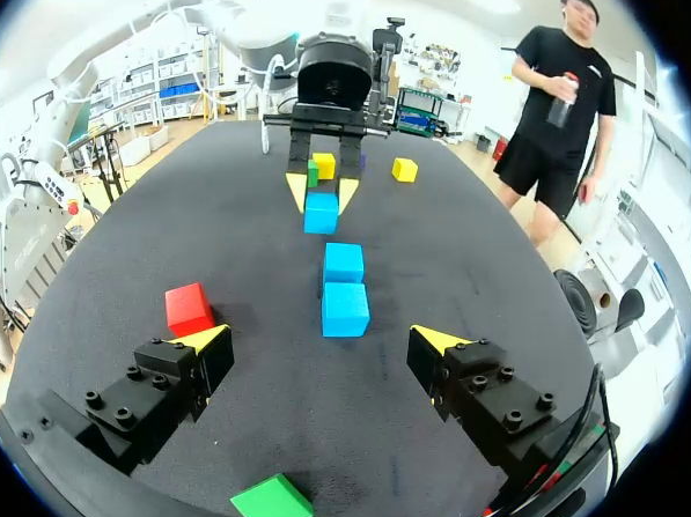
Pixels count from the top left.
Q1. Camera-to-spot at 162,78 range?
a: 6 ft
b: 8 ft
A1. b

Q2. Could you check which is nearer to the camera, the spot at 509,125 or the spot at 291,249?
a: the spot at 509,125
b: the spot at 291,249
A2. b

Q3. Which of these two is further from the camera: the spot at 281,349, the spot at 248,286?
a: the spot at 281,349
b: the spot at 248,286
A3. b

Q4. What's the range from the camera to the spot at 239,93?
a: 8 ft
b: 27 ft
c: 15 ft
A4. a

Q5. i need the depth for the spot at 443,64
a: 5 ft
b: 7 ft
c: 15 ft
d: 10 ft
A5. d

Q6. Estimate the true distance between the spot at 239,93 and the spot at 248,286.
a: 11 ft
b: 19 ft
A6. a

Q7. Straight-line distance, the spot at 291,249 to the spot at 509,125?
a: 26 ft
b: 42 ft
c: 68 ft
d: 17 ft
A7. d

